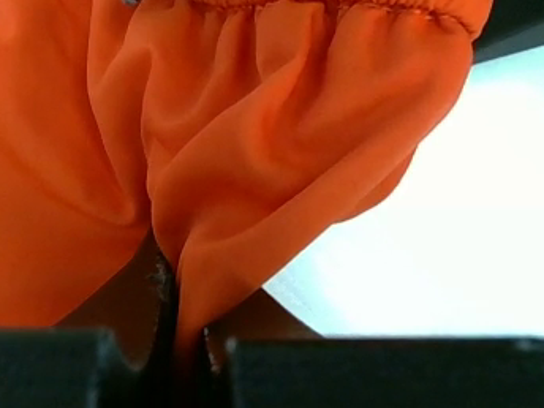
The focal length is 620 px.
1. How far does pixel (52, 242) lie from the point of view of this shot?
Roughly 15.3 centimeters.
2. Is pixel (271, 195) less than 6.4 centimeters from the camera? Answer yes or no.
No.
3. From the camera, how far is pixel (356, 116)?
Roughly 9.5 centimeters.
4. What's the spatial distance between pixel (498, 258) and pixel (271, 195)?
Roughly 13.9 centimeters.
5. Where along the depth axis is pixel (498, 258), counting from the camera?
Roughly 21.6 centimeters.
